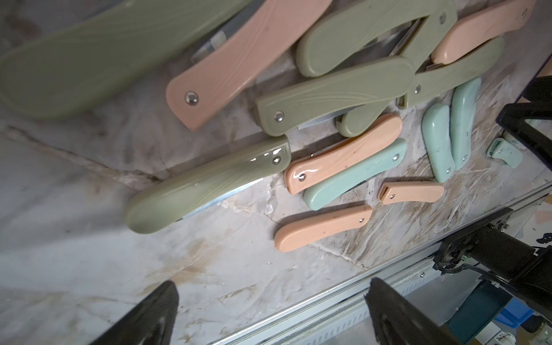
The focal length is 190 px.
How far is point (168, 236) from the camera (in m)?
0.123
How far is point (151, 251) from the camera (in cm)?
12.3
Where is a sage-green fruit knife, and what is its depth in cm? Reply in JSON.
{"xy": [182, 195], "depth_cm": 10.5}
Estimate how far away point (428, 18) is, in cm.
11.8
